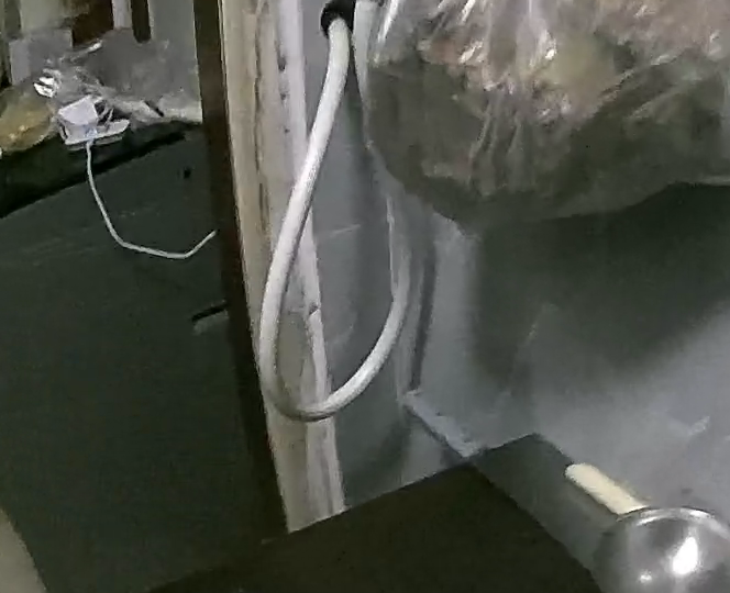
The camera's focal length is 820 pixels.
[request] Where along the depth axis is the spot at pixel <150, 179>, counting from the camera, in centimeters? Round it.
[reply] Around 113cm.
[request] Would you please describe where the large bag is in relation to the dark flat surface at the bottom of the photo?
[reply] The large bag is above the dark flat surface.
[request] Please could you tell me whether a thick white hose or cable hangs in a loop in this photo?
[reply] Yes, a thick white hose or cable hangs down in a loop.
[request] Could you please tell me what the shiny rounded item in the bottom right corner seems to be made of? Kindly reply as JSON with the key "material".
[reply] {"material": "metal"}
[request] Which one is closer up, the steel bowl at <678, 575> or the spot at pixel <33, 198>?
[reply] The steel bowl at <678, 575>.
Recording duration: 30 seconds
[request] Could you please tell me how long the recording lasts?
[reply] The recording lasts 30 seconds.
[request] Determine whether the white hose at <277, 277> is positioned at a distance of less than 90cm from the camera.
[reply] Yes.
